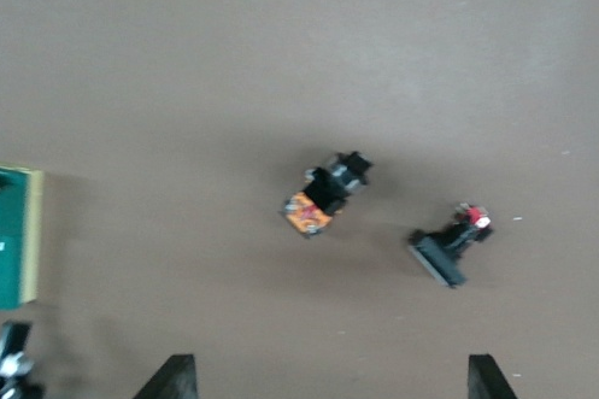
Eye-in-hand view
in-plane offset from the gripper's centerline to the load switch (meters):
left by 0.277 / up by 0.007
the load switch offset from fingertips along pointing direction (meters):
0.215
